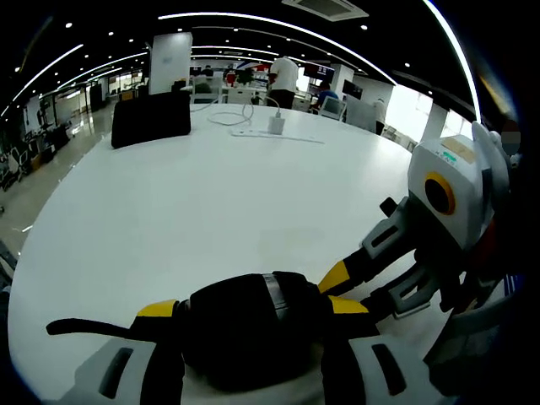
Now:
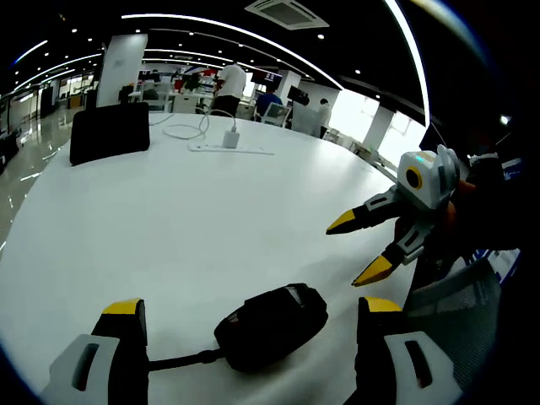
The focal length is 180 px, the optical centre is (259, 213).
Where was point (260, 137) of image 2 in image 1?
[307, 125]
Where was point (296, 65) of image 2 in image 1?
[347, 59]
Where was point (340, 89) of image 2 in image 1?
[393, 85]
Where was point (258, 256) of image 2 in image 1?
[280, 243]
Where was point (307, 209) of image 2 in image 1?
[351, 200]
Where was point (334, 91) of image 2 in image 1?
[388, 86]
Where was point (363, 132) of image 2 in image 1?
[419, 132]
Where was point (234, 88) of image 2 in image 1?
[287, 81]
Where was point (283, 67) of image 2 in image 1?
[335, 61]
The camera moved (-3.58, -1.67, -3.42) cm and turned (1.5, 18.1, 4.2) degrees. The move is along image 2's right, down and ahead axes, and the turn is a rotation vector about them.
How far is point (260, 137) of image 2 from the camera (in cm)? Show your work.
In image 1: (307, 125)
Lens distortion: too large to triangulate
Estimated depth ~ 75.8 cm
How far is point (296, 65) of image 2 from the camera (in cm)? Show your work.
In image 1: (347, 59)
Lens distortion: too large to triangulate
Estimated depth ~ 433.3 cm
